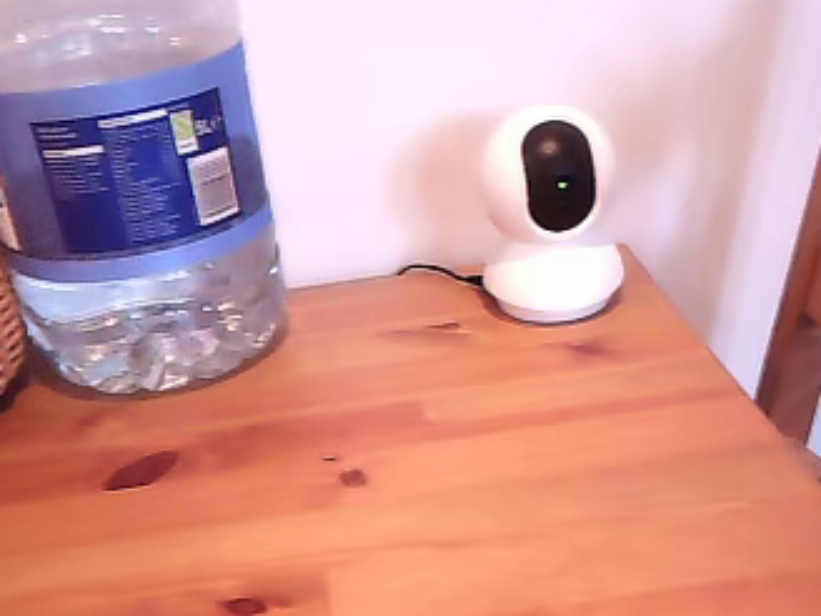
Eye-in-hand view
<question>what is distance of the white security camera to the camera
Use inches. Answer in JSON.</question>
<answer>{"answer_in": 24.9}</answer>
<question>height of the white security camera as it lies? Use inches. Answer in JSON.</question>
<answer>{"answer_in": 4.4}</answer>
